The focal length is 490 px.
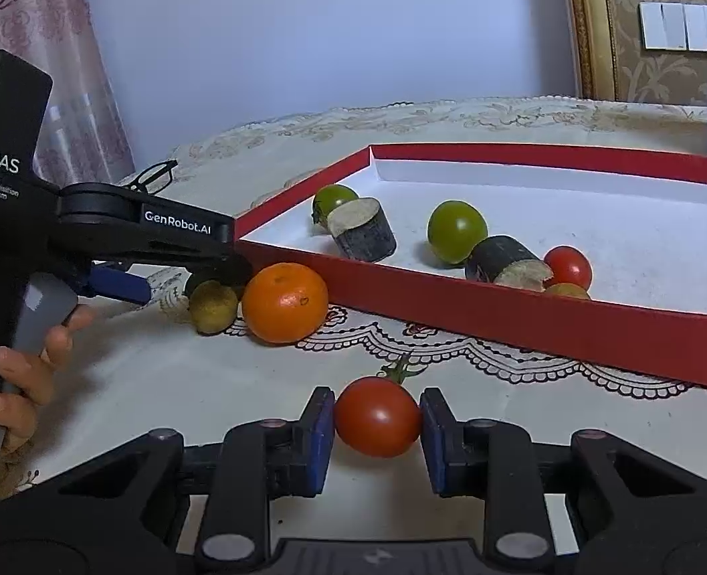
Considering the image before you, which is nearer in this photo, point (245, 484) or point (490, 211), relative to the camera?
point (245, 484)

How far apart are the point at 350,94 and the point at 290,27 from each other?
0.706 ft

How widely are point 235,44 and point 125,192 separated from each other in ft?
3.509

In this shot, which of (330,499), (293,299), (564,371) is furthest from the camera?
(293,299)

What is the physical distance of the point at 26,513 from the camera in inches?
2.21

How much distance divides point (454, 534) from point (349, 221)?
198 millimetres

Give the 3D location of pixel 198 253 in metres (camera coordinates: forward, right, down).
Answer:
(0.226, -0.072, -0.016)

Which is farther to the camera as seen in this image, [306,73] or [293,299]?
[306,73]

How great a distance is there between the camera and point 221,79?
45.39 inches

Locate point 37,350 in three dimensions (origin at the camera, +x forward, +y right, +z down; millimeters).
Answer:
(195, -145, 29)

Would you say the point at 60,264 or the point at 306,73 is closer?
the point at 60,264

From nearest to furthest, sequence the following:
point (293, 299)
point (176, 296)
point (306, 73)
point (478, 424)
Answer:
point (478, 424) < point (293, 299) < point (176, 296) < point (306, 73)

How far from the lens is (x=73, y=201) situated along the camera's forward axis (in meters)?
0.185

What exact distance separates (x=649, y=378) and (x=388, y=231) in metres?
0.179

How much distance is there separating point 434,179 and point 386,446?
318mm

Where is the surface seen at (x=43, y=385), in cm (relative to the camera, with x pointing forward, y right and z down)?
(19.3, -14.1, 4.5)

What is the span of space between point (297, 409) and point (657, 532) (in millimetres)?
177

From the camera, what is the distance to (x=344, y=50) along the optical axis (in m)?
1.023

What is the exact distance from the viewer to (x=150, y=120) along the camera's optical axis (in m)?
1.283

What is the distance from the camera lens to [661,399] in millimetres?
167

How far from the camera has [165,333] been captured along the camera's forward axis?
296 millimetres

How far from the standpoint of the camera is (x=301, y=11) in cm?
100.4

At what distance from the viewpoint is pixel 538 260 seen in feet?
0.701
